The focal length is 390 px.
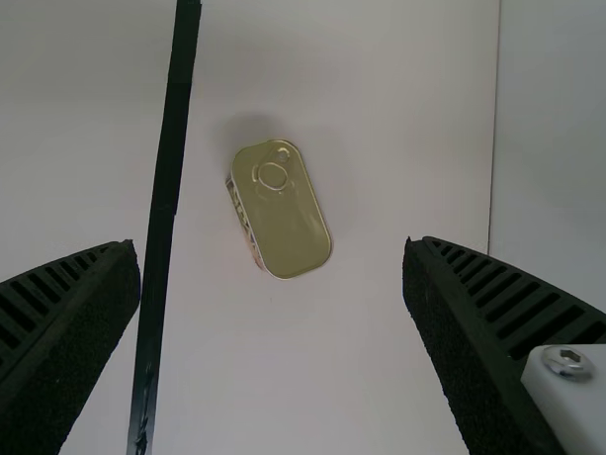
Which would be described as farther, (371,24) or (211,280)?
(371,24)

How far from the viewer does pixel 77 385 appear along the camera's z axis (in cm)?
8.0

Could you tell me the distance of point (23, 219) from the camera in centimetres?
27.6

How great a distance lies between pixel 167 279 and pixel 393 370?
21.6cm

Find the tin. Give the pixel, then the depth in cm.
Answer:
(287,221), 28.3 cm

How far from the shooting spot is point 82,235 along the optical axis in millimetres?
287

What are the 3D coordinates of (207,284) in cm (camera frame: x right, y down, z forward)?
(-7.7, 4.6, 31.1)

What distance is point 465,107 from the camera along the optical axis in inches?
15.44

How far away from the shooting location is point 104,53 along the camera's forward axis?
29.7 cm

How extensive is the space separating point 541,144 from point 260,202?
0.862 feet

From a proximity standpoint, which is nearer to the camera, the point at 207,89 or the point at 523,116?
the point at 207,89

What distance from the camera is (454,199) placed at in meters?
0.383

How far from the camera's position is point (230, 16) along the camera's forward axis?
327mm

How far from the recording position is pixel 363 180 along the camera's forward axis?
35.5cm

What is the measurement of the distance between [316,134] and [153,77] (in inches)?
5.58

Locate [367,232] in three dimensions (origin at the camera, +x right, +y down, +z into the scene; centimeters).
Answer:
(5.8, 0.5, 35.4)

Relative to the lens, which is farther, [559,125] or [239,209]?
[559,125]

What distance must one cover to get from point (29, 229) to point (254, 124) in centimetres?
18.8
